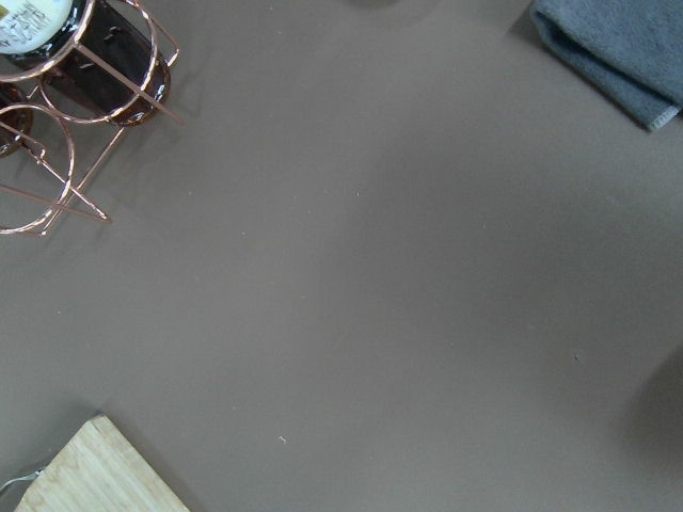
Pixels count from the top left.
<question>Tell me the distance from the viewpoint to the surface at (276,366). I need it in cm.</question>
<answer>Looks like 35.6cm.</answer>
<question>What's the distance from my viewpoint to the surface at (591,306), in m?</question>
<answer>0.317m.</answer>
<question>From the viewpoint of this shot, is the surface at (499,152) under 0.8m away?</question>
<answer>yes</answer>
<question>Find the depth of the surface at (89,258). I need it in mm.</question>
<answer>The surface at (89,258) sits about 389mm away.</answer>
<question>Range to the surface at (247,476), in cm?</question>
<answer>Looks like 35.8cm.</answer>
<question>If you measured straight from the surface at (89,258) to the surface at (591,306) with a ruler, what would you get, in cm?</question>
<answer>Best guess: 36.8cm.</answer>
